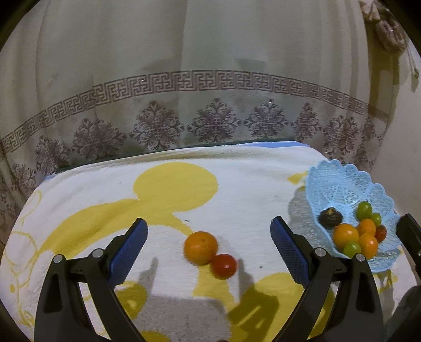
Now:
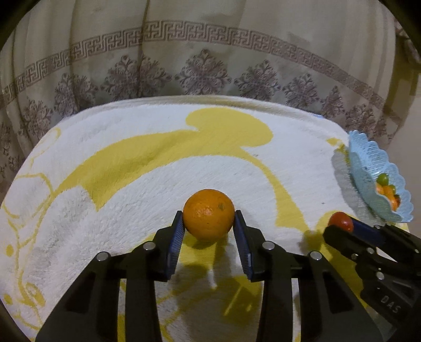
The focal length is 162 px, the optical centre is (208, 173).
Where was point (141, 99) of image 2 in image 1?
[102, 162]
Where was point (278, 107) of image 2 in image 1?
[232, 150]
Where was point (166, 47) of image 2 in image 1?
[115, 107]
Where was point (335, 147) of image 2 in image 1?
[298, 185]
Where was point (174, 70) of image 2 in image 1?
[127, 128]
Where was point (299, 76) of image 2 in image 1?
[260, 104]
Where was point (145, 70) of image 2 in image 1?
[103, 132]
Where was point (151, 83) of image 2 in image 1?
[110, 143]
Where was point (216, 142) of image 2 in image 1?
[151, 210]
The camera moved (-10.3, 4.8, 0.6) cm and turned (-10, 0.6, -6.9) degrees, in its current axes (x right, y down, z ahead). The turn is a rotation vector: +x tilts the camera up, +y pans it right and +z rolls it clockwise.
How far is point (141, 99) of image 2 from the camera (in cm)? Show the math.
Match in image 1: (102, 162)
Lens distortion: too large to triangulate
Depth ≈ 29.4 cm
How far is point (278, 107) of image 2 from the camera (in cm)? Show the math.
Match in image 1: (232, 150)
Lens distortion: too large to triangulate
Depth ≈ 32.1 cm
